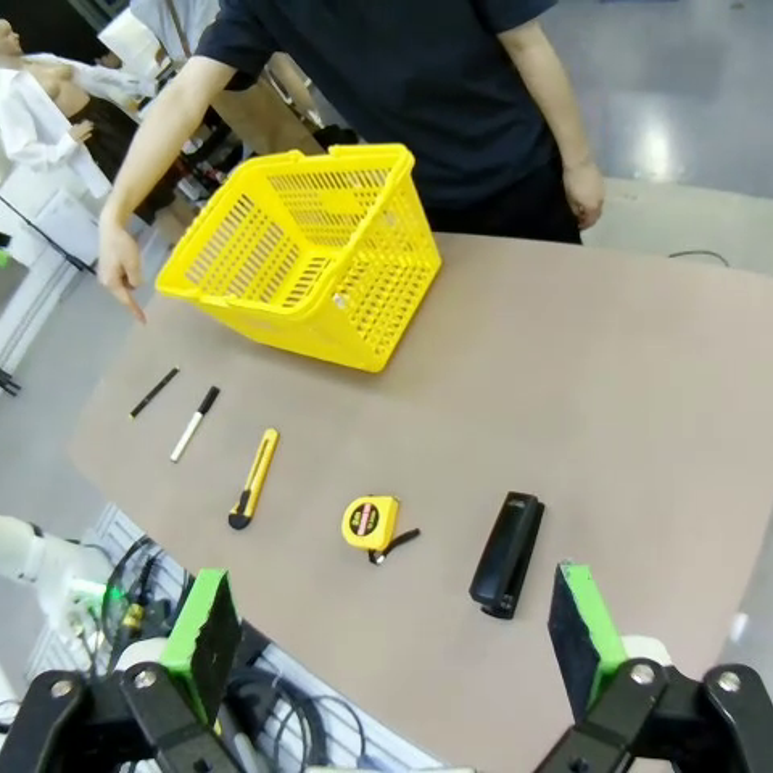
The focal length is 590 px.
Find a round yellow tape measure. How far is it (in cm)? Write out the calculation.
Pixel: (371, 519)
Edges: (356, 499), (392, 549)
Apparent span = √((392 - 356)² + (549 - 499)²) = 62 px
Actual span ≈ 6.9 cm
Depth = focal length × actual span / apparent span = 590 × 6.9 / 62 = 65.7 cm
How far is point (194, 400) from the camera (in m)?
0.934
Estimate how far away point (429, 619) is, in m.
0.567
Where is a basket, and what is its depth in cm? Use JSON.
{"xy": [316, 218], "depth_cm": 87.8}
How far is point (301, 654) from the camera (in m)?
0.614
